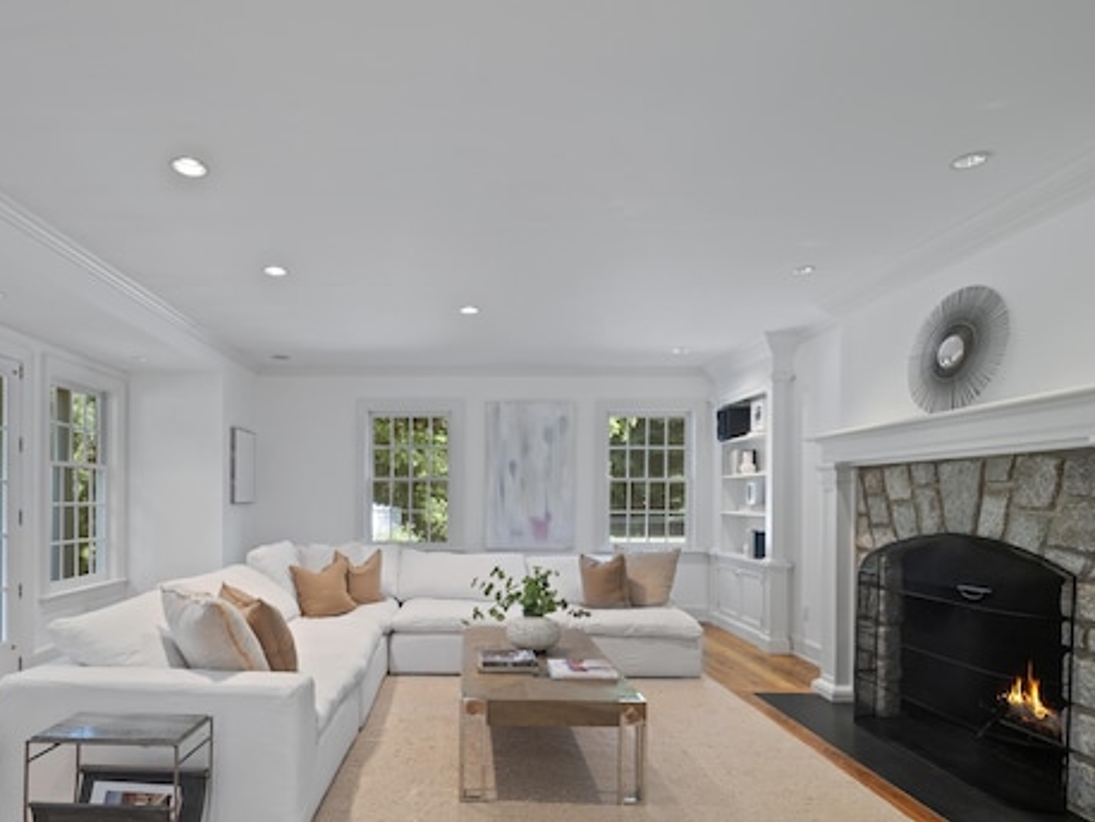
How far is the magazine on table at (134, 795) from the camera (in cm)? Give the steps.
Opposite edges: (90, 792), (178, 795)
Physical size ≈ 27.5 cm
Apparent size = √((178 − 90)² + (795 − 792)²) = 88 px
Focal length ≈ 730 px
Depth = focal length × physical size ÷ apparent size = 730 × 27.5 ÷ 88 = 228.1 cm
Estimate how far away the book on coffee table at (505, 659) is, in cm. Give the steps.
Opposite edges: (479, 660), (539, 661)
Physical size ≈ 28.0 cm
Apparent size = √((539 − 479)² + (661 − 660)²) = 60 px
Depth = focal length × physical size ÷ apparent size = 730 × 28.0 ÷ 60 = 340.7 cm
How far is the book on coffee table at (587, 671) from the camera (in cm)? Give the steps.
Opposite edges: (547, 670), (618, 671)
Physical size ≈ 32.2 cm
Apparent size = √((618 − 547)² + (671 − 670)²) = 71 px
Depth = focal length × physical size ÷ apparent size = 730 × 32.2 ÷ 71 = 331.1 cm
